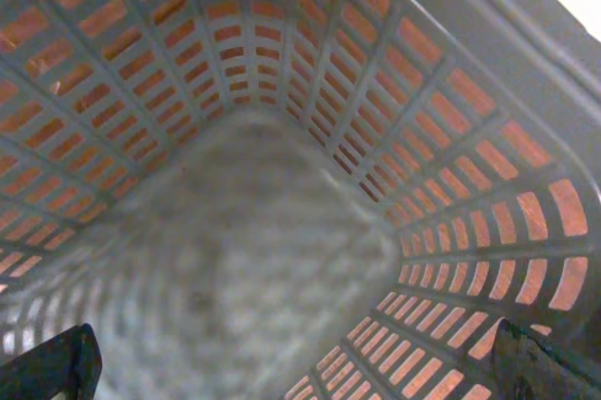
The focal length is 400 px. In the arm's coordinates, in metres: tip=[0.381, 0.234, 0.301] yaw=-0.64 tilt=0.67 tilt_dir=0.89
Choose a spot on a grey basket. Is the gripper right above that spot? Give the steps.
Grey basket: at (447, 138)
Where the gripper would land: (288, 303)
Error right in the image ≈ 0.088 m
Error up in the image ≈ 0.096 m
Image right, in the arm's axes = (cos(yaw), sin(yaw)) = (cos(-0.64), sin(-0.64)) = (0.802, -0.597)
Image up, in the arm's axes = (-sin(yaw), cos(yaw)) = (0.597, 0.802)
Move = error right × image right + error up × image up = 0.088 × (0.802, -0.597) + 0.096 × (0.597, 0.802) = (0.128, 0.024) m
Target = tip + move = (0.381, 0.234) + (0.128, 0.024) = (0.509, 0.258) m
Distance to move = √(0.128² + 0.024²) = 0.130 m
Lined up (within 0.02 m)? 0.130 ≥ 0.02, so no
